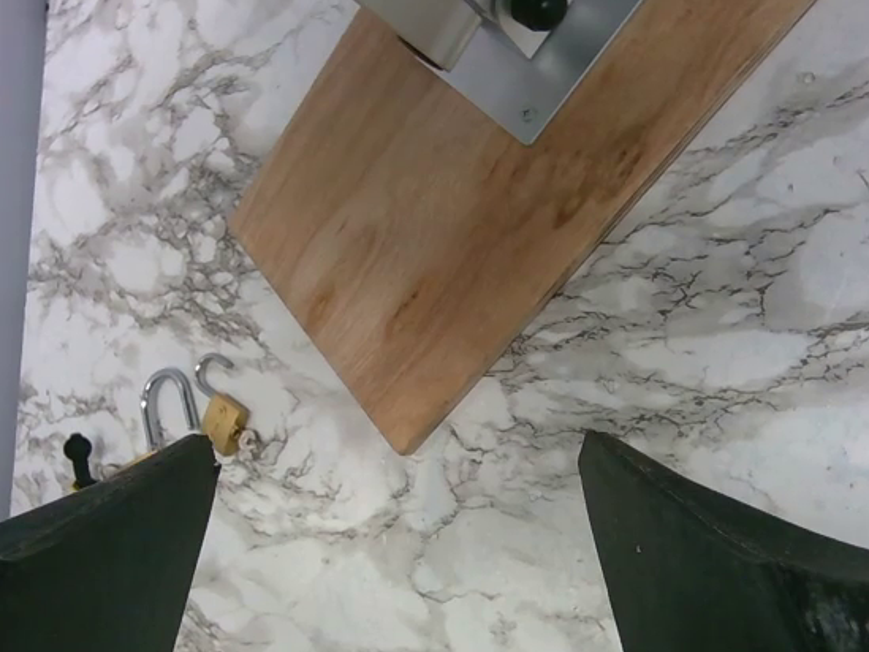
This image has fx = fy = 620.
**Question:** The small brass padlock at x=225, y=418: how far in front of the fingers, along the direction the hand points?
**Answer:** The fingertips would draw level with the small brass padlock at x=225, y=418 after a forward move of 177 mm.

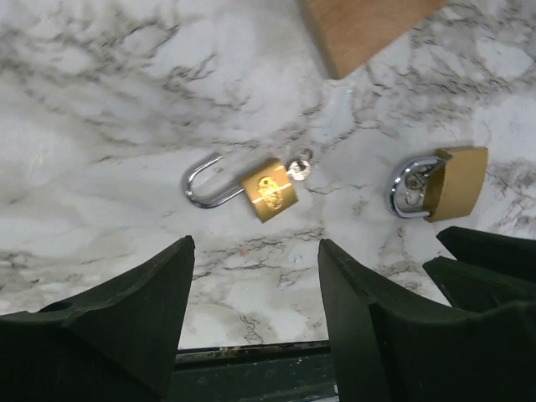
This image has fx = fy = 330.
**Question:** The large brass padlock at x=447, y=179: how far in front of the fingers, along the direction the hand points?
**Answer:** The fingertips would draw level with the large brass padlock at x=447, y=179 after a forward move of 113 mm.

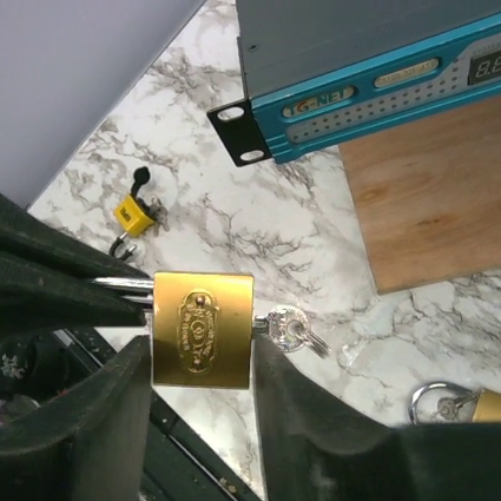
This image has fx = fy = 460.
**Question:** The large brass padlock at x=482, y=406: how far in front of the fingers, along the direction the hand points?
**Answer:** The fingertips would draw level with the large brass padlock at x=482, y=406 after a forward move of 86 mm.

